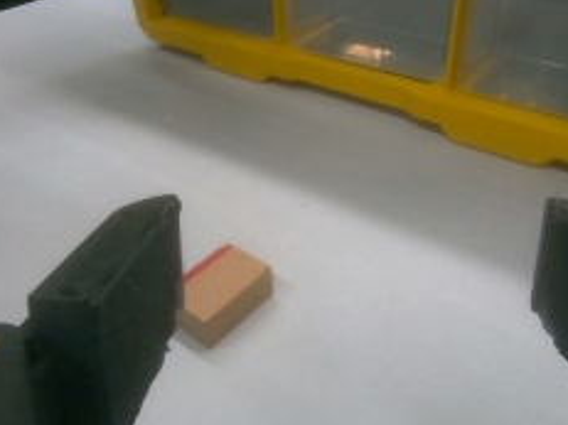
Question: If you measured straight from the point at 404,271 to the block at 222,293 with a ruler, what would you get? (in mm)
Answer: about 77mm

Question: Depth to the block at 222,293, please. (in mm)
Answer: about 194mm

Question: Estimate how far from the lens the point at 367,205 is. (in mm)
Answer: about 256mm

